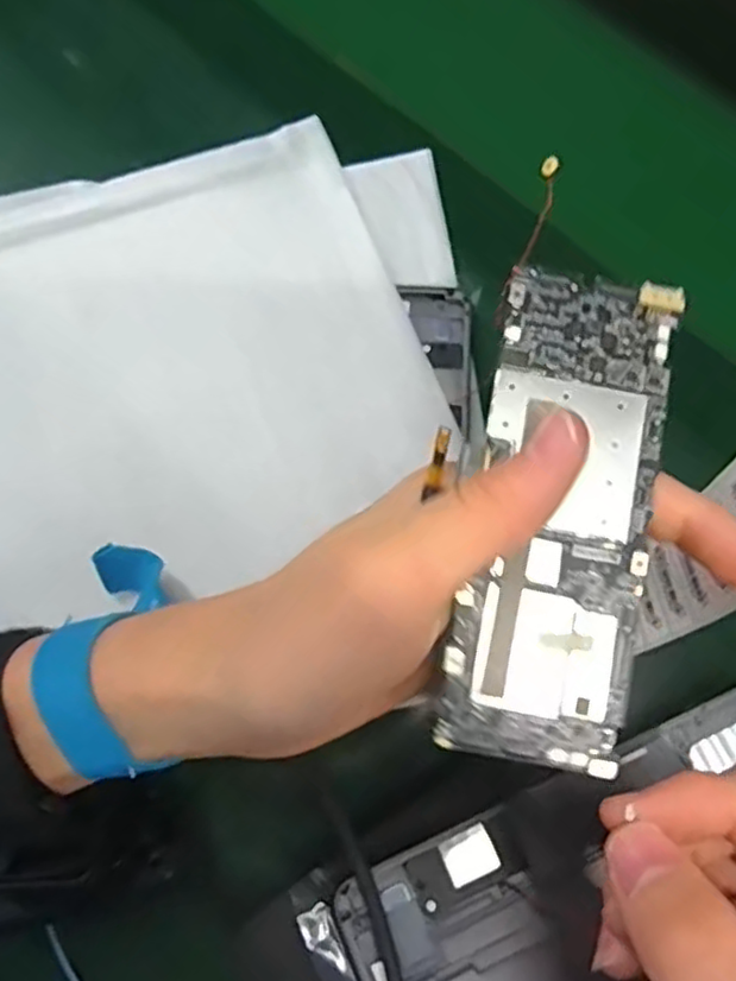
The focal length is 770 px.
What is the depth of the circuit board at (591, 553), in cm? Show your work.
Edges: (597, 276), (523, 760)
True span ~ 12.3 cm
Span in pixels = sqrt((597 - 523)**2 + (760 - 276)**2) = 490 px
Distance = focal length * true span / span in pixels = 770 * 12.3 / 490 = 19.3 cm
